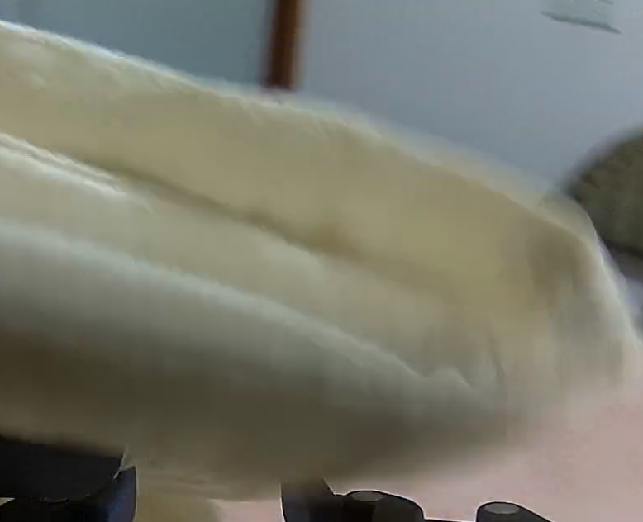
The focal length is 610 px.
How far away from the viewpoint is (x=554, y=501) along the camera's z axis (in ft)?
1.12

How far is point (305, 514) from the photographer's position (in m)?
0.10

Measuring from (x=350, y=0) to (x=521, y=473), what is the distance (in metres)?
1.49

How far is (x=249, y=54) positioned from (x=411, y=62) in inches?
16.98

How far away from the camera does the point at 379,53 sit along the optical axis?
5.206 ft

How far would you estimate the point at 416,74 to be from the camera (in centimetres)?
155.1

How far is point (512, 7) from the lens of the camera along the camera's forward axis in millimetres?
1386

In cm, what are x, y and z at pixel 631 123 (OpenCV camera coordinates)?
(73.2, -33.0, 129.4)

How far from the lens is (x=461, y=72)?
1.49 metres

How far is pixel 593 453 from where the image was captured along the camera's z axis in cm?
39.8

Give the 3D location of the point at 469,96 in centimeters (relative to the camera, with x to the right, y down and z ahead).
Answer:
(37.9, -41.4, 149.0)

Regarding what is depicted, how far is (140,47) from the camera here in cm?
126.9

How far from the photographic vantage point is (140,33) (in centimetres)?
125.5

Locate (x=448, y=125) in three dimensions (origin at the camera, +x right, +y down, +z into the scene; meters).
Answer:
(0.329, -0.345, 1.533)
